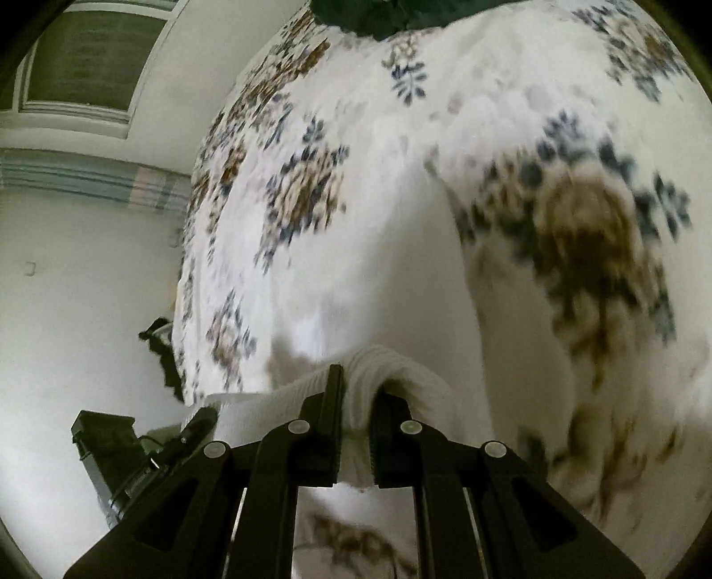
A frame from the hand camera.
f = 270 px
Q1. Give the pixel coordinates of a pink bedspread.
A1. Pink bedspread not visible.

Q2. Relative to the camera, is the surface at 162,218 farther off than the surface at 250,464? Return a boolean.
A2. True

